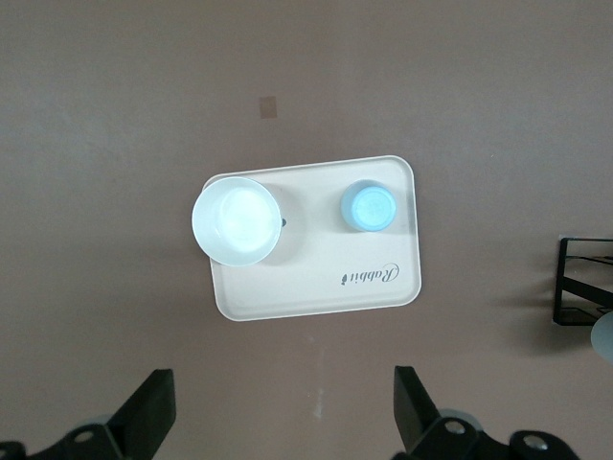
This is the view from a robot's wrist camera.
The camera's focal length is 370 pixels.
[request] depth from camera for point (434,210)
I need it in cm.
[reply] I'd estimate 54.0 centimeters.
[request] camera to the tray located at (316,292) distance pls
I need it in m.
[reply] It's roughly 0.557 meters from the lens.
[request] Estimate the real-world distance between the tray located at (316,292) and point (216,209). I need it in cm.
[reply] That's roughly 19.0 centimeters.
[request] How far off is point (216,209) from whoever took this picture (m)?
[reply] Point (216,209) sits about 0.520 meters away.
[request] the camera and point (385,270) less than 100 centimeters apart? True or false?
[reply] true
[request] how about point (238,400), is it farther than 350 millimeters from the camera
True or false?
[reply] true
